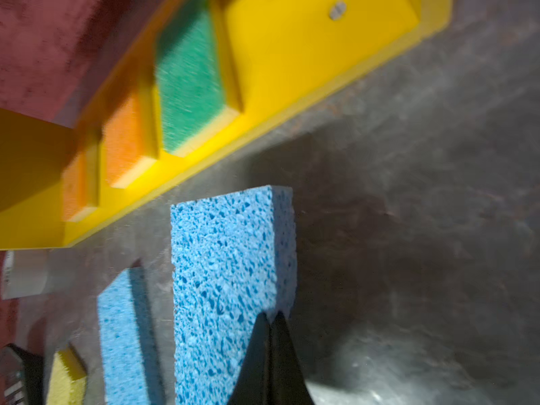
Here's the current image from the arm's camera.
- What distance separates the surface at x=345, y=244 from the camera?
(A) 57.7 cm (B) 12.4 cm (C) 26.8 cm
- B
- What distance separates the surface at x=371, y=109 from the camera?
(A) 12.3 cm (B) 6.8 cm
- A
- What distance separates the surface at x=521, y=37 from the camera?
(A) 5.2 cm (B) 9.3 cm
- B
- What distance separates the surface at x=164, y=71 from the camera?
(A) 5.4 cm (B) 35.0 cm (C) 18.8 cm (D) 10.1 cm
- C
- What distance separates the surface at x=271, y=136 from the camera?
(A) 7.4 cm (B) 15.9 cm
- B
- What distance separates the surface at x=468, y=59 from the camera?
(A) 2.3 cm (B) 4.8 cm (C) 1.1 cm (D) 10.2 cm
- D
